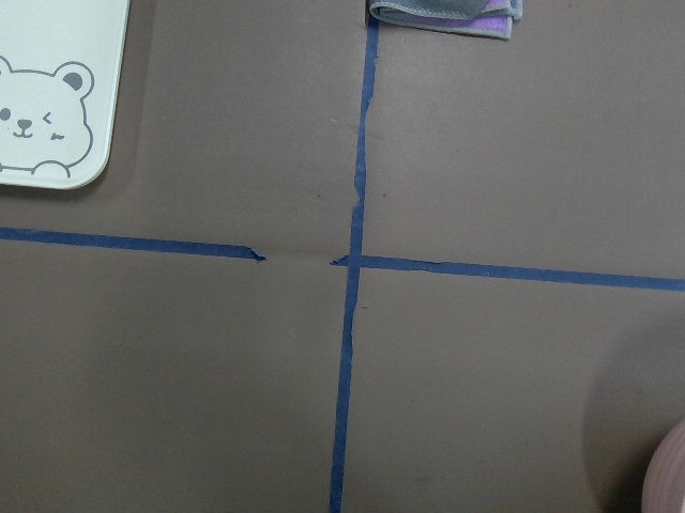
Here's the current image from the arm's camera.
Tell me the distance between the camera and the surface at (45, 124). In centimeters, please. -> 40.6 cm
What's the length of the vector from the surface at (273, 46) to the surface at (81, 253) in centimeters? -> 23.5 cm
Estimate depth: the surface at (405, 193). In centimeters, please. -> 41.7 cm
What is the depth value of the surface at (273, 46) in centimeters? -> 42.3 cm
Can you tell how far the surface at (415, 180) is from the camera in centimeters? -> 41.8 cm
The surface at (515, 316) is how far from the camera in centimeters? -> 41.2 cm
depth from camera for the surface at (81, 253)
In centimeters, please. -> 39.9 cm
